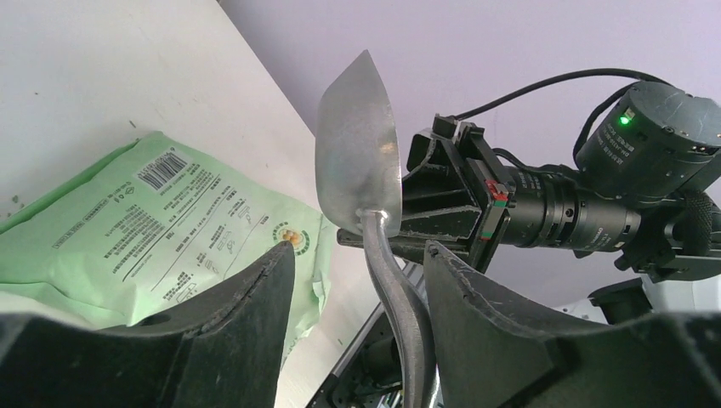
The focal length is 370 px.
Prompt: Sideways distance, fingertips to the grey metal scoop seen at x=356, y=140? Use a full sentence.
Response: I need to move sideways to line up with the grey metal scoop seen at x=356, y=140, and the move is 0.001 m left.

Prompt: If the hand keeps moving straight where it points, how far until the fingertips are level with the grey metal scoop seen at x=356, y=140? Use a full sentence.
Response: In the pointing direction, the distance still to close between the jaws and the grey metal scoop seen at x=356, y=140 is 0.051 m.

